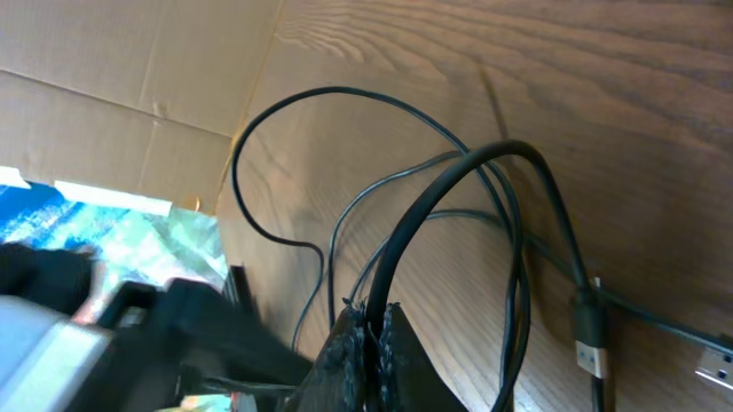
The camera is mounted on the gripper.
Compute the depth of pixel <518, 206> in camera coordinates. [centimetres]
Maybe 21.6 centimetres.
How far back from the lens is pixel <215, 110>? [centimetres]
The depth is 86.9 centimetres.
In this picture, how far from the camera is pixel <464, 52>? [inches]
Somewhere near 11.3 inches.
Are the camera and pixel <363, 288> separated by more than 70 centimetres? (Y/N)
N.
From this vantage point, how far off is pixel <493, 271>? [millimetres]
It's roughly 224 millimetres from the lens.
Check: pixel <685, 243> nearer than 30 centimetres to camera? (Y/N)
Y.
